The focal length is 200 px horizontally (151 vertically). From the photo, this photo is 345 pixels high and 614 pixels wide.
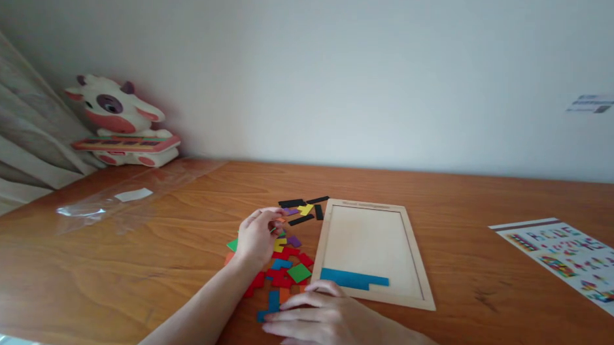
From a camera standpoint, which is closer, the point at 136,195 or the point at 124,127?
the point at 136,195

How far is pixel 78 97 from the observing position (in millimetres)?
604

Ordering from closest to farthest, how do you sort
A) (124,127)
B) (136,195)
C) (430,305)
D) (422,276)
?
(430,305)
(422,276)
(136,195)
(124,127)

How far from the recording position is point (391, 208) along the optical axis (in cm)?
46.0

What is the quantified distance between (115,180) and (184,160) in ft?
0.73

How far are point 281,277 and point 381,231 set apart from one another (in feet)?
0.74

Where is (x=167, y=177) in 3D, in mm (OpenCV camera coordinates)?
(-434, 20, 622)

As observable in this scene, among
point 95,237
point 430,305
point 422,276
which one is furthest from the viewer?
point 95,237

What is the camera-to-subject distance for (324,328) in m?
0.19

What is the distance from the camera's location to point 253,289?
0.28m

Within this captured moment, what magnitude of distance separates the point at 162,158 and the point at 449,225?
83.0 centimetres

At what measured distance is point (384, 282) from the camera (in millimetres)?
293

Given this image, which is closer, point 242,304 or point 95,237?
point 242,304

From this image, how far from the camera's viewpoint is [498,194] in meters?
0.53

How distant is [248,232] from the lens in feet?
0.96

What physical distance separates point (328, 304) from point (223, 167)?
1.931 feet

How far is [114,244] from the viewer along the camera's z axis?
1.206ft

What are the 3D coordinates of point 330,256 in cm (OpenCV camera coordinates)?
(4.0, 19.5, 33.6)

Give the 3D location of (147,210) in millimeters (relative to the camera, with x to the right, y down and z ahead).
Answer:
(-380, 119, 462)

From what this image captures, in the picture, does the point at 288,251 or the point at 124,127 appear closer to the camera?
the point at 288,251

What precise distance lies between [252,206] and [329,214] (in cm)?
18.3

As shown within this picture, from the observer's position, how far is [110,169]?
0.68m

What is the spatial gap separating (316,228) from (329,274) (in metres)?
0.12
